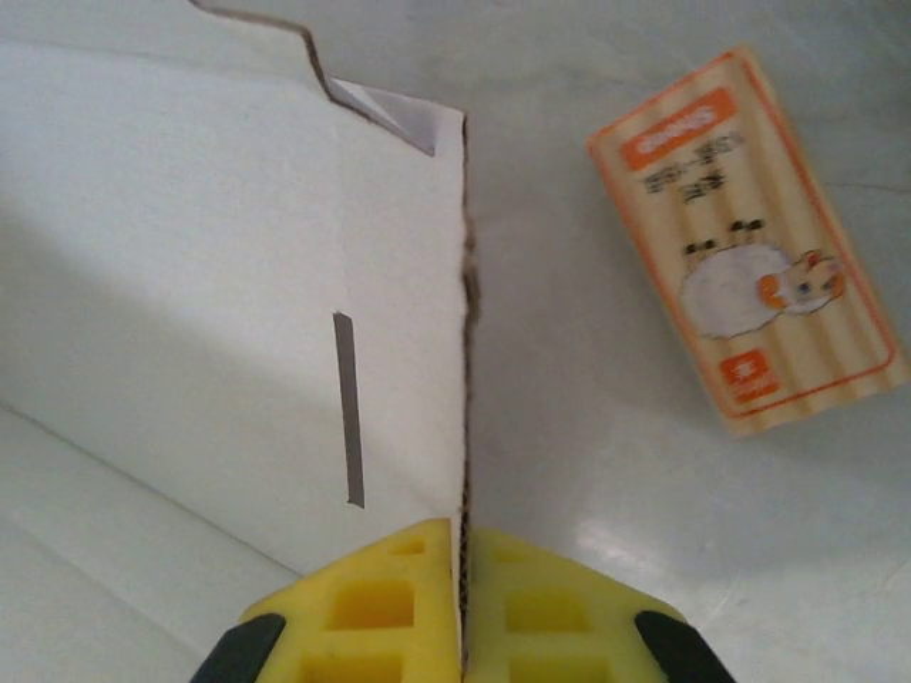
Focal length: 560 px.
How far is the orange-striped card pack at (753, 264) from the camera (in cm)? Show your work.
Real span ≈ 5.9 cm
Opposite edges: (665, 89), (825, 407)
Span in the image = √((825 - 665)² + (407 - 89)²) = 356 px
Distance = focal length × real span / span in the image = 560 × 5.9 / 356 = 9.3 cm
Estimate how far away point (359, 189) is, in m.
0.122
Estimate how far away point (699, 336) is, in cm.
9.7
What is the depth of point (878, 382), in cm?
8.8
